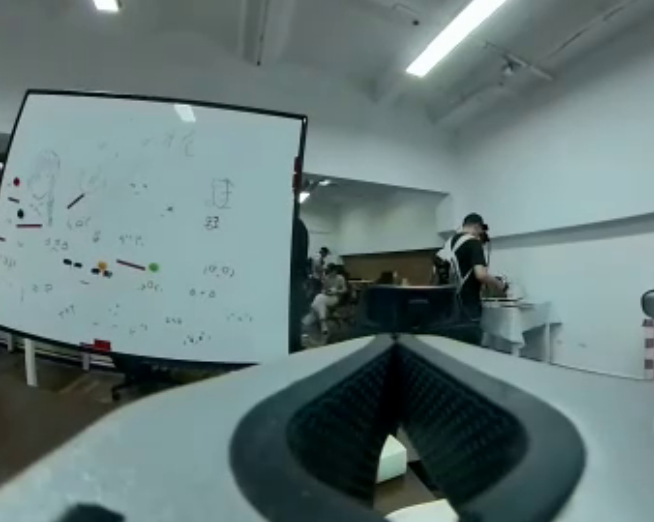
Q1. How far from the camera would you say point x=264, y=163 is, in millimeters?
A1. 990 millimeters.

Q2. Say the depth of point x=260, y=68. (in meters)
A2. 2.896 meters.

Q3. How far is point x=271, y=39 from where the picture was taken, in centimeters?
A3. 248.4 centimeters.

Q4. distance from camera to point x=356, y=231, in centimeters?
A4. 626.8 centimeters.

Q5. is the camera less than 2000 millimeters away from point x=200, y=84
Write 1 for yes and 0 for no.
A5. 0

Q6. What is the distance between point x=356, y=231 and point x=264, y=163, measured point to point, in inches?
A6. 210.9 inches.

